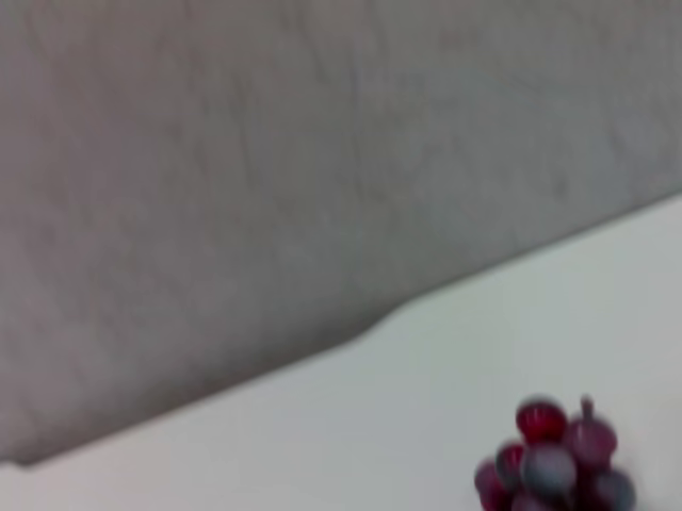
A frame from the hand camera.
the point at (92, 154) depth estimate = 45.4 cm
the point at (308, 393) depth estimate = 42.5 cm
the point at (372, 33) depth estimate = 41.5 cm
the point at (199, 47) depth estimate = 42.1 cm
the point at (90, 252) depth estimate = 48.9 cm
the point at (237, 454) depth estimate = 40.6 cm
